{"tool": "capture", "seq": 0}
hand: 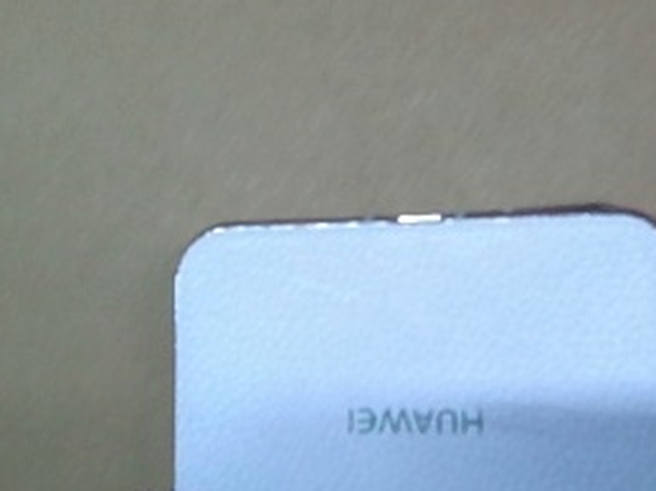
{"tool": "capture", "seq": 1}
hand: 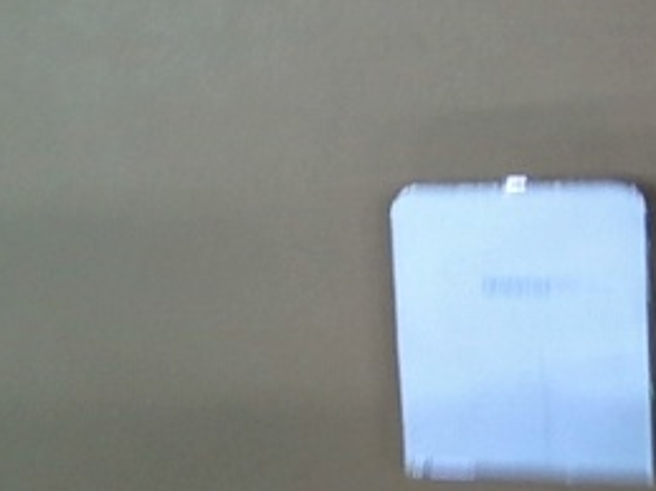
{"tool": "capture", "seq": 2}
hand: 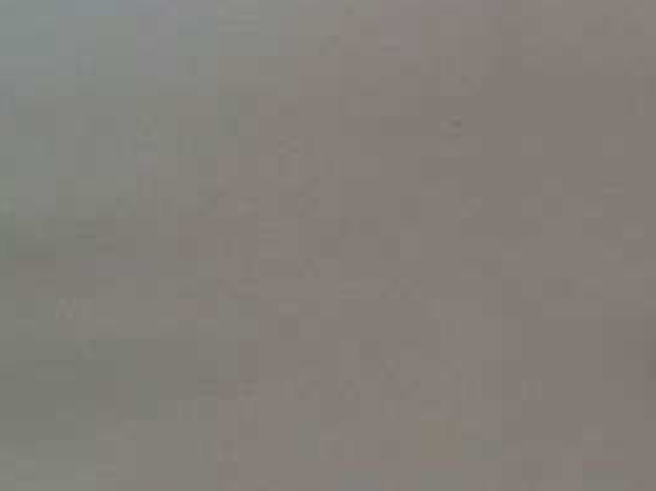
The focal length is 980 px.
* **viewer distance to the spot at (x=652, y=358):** 0.561 meters
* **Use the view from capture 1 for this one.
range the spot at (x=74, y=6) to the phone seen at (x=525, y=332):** 0.175 meters
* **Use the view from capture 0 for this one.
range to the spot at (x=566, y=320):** 0.134 meters
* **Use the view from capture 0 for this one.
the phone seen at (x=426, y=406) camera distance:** 0.138 meters
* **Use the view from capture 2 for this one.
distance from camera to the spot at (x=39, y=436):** 0.664 meters
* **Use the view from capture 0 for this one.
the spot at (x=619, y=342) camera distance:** 0.132 meters
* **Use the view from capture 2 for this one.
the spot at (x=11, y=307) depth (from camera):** 0.643 meters
